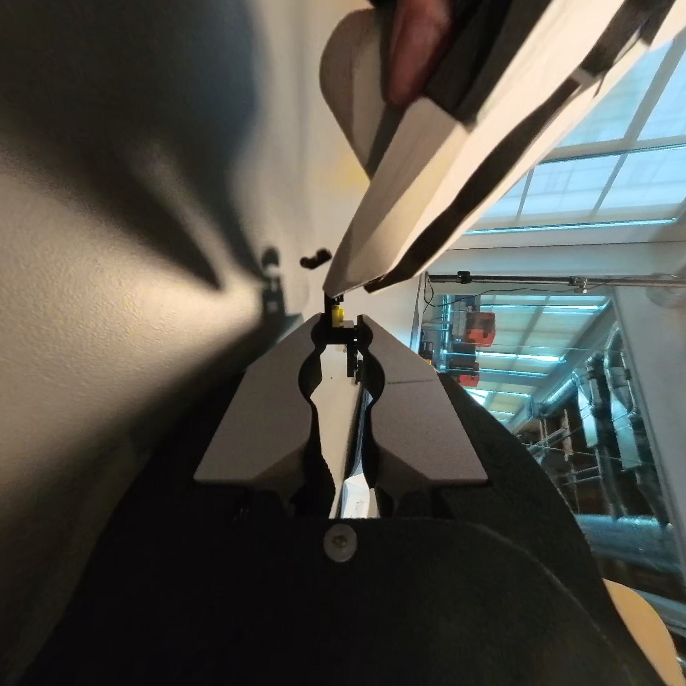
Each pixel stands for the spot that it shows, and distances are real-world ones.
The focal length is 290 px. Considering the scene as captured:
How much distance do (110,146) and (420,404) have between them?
0.097 metres

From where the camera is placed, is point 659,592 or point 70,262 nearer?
point 70,262

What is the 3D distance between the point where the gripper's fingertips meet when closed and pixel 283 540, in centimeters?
11.4

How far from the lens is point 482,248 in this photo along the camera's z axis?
345.5cm

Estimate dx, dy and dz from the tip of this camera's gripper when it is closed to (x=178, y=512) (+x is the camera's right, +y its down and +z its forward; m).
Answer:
(-0.033, 0.048, -0.095)

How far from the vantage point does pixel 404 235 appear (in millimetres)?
81

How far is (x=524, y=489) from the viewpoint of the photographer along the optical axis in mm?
62

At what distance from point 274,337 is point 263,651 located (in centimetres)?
10.0

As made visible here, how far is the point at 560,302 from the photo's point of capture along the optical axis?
13.185 ft

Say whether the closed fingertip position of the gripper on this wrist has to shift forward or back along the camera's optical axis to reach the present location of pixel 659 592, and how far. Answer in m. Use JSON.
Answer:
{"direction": "forward", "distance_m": 2.625}

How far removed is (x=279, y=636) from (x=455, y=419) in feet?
0.192

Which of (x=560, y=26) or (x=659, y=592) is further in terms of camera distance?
(x=659, y=592)

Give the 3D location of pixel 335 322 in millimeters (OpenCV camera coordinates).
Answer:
(-3, -9, 128)

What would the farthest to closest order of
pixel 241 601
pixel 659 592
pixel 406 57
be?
pixel 659 592 > pixel 406 57 > pixel 241 601

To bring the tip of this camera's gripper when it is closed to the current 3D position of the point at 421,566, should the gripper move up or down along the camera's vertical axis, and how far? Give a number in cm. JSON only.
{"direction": "down", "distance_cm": 5.0}

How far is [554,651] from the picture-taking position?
39 mm

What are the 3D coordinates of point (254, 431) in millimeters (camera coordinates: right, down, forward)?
(-23, 23, 76)

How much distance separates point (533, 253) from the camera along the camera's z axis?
10.653 feet

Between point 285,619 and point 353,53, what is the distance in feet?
0.406

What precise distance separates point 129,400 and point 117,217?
0.139 feet

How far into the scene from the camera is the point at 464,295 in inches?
147.49

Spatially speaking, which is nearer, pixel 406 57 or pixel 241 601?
pixel 241 601

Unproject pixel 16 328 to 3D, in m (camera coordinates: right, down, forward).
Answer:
(-0.057, -0.003, 0.051)

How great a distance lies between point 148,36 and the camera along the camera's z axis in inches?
2.67

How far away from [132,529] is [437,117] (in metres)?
0.103

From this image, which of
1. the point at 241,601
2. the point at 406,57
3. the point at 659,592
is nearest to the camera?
the point at 241,601

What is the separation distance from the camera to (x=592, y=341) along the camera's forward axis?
4159 mm
